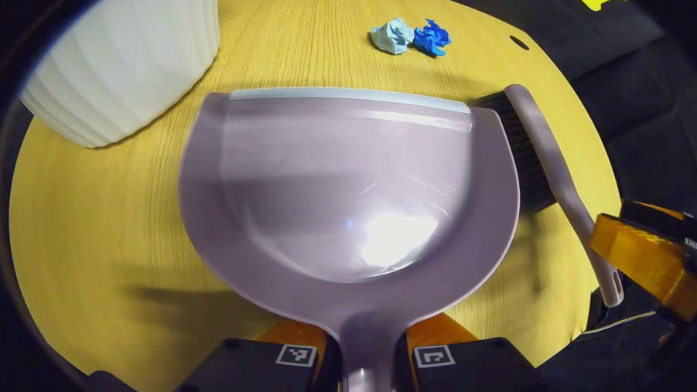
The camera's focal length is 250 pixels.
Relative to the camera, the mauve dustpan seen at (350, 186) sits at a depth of 15.5 cm.
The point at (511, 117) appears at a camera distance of 18.8 cm.
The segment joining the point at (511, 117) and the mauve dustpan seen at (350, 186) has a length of 17.6 cm.
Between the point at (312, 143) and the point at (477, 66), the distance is 25.5 cm.
